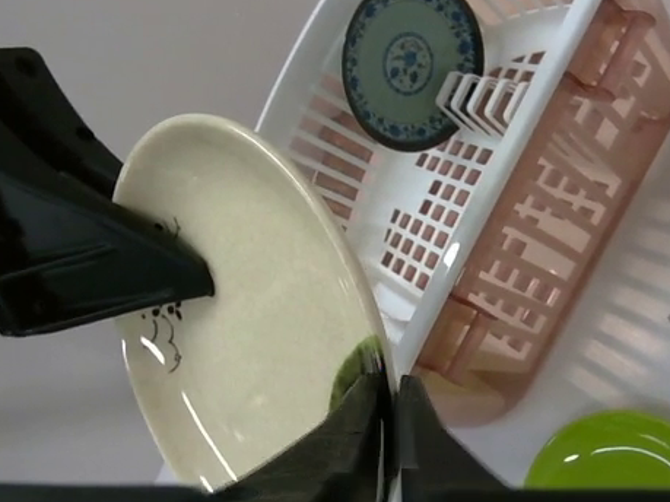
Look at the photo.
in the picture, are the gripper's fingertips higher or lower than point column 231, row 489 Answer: higher
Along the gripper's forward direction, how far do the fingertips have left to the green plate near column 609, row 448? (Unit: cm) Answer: 9.8 centimetres
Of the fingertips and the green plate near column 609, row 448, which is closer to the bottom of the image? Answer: the green plate near column 609, row 448
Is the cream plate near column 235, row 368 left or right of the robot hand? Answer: left
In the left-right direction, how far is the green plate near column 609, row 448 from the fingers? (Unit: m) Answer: 0.138 metres to the right
